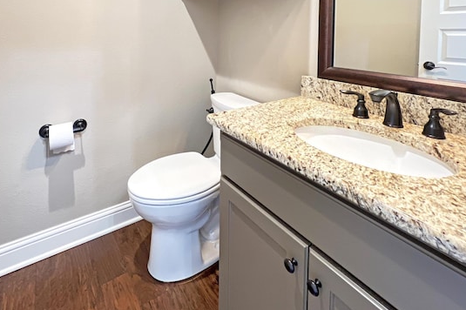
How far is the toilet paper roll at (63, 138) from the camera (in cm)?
153.9
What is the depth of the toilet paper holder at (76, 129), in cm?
164.0
